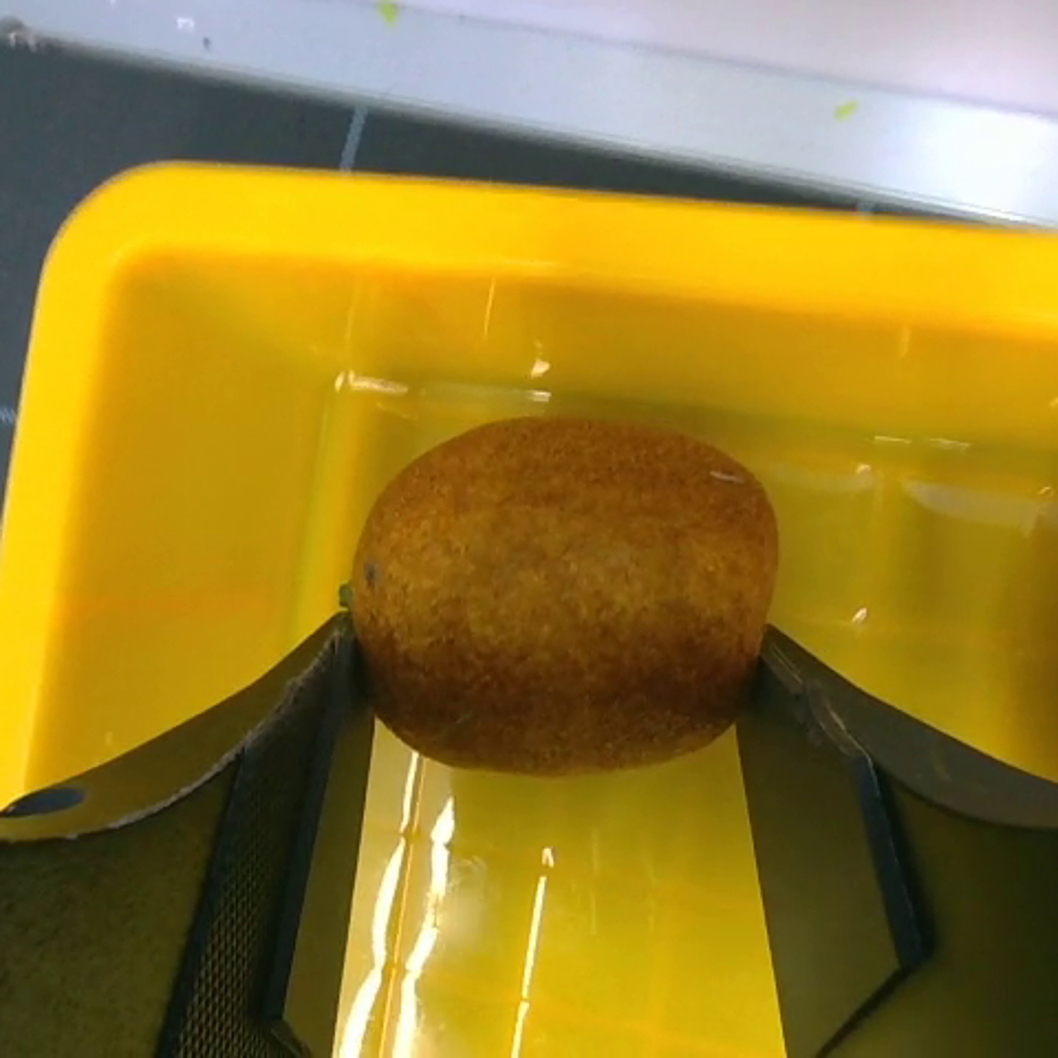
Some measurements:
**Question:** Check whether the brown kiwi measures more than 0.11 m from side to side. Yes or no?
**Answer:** no

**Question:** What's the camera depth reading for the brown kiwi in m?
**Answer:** 0.110 m

